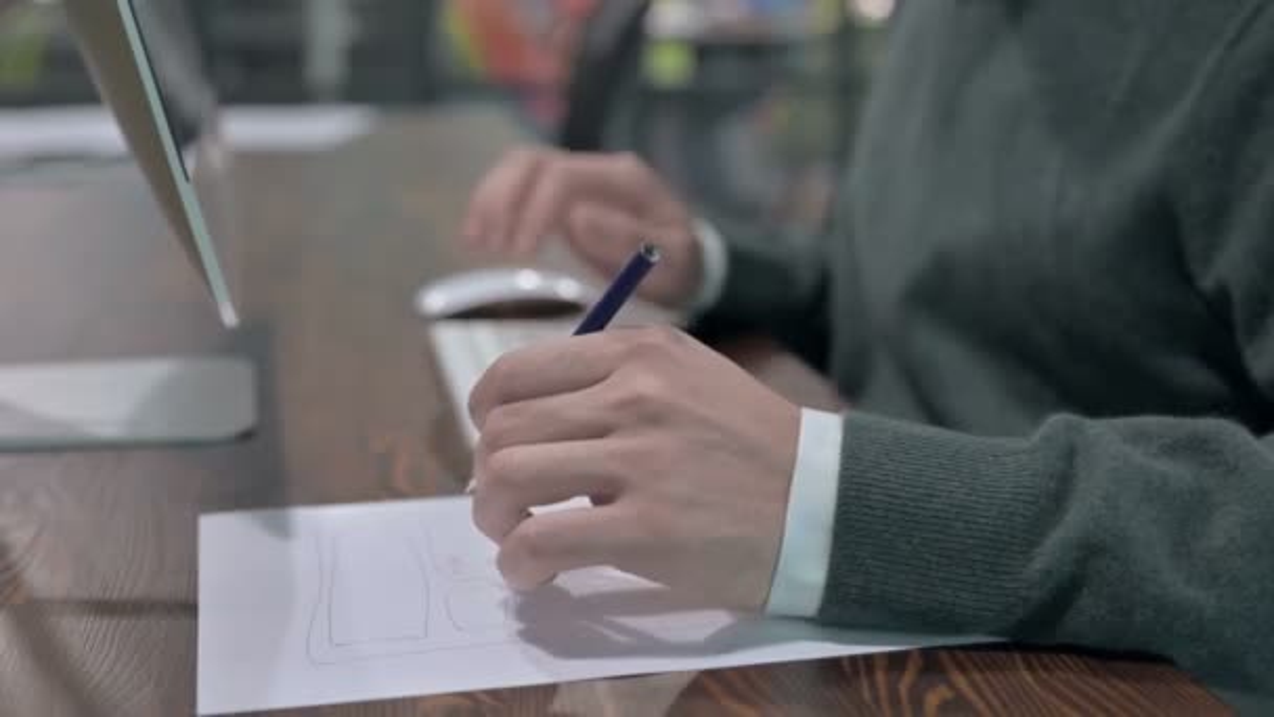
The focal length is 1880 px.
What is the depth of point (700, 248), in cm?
101.1
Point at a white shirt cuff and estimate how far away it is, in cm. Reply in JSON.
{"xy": [809, 518], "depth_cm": 63.1}
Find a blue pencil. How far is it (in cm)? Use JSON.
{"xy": [614, 298], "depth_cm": 69.8}
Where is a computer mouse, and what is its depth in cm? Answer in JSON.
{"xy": [503, 294], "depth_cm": 100.4}
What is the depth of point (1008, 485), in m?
0.64
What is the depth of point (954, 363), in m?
0.91
